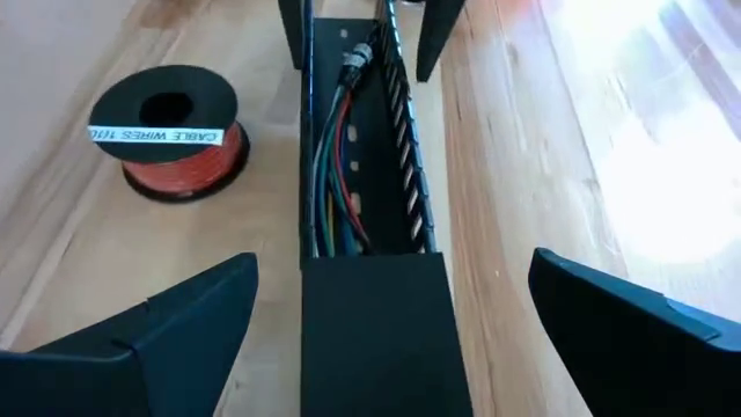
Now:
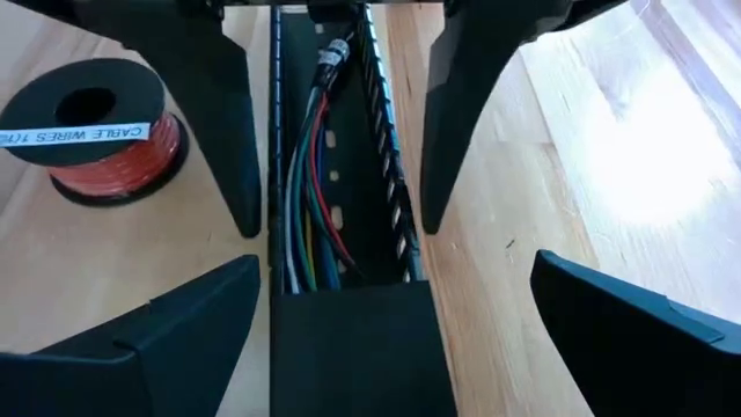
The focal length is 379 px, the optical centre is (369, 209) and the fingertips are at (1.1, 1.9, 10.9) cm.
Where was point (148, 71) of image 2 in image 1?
[223, 80]
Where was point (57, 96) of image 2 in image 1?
[141, 98]
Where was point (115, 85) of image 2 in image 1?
[193, 91]
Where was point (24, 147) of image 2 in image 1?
[111, 143]
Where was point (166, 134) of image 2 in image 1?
[233, 142]
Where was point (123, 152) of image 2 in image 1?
[196, 155]
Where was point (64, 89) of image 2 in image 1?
[147, 92]
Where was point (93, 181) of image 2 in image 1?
[163, 178]
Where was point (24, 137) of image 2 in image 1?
[112, 133]
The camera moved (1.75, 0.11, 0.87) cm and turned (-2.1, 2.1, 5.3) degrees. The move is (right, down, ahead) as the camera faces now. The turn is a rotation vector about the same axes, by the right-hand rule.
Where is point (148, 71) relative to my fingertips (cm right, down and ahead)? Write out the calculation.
In image 1: (223, 80)
Lens distortion: small
Without the rotation = (223, 80) rotated by (2.1, -2.1, -5.3) degrees = (192, 77)
Parallax in x = 192 - 148 = 44 px
Pixels from centre = 192 - 369 = -177 px
Depth = (focal length · move right - pixels from centre · move ahead) / parallax = (379 · 1.75 - (-177) · 0.87) / 44 = (663.25 - (-153.99)) / 44 = 817.24 / 44 = 18.6 cm
Right of the camera ≈ -11.0 cm
Down from the camera ≈ -6.9 cm
Offset = (right, down, depth) - fingertips = (-11.0, -6.9, 18.6) - (1.1, 1.9, 10.9) = (-12.1, -8.8, 7.7) cm
Would closing now pinch that exact spot? no
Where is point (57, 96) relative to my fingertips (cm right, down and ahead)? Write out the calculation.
In image 1: (141, 98)
Lens distortion: small
Without the rotation = (141, 98) rotated by (2.1, -2.1, -5.3) degrees = (109, 103)
Parallax in x = 109 - 57 = 52 px
Pixels from centre = 109 - 369 = -260 px
Depth = (focal length · move right - pixels from centre · move ahead) / parallax = (379 · 1.75 - (-260) · 0.87) / 52 = (663.25 - (-226.2)) / 52 = 889.45 / 52 = 17.1 cm
Right of the camera ≈ -14.3 cm
Down from the camera ≈ -5.2 cm
Offset = (right, down, depth) - fingertips = (-14.3, -5.2, 17.1) - (1.1, 1.9, 10.9) = (-15.4, -7.1, 6.2) cm
Would closing now pinch that exact spot? no
